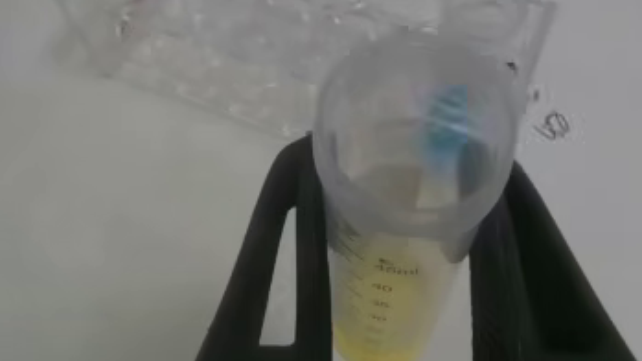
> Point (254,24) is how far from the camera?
36.6 centimeters
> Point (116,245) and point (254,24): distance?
15.3 centimeters
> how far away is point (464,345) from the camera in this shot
27.7 centimeters
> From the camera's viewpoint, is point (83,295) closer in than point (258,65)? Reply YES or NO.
YES
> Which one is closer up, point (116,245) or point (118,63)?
point (116,245)
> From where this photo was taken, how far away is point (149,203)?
32.6 centimeters
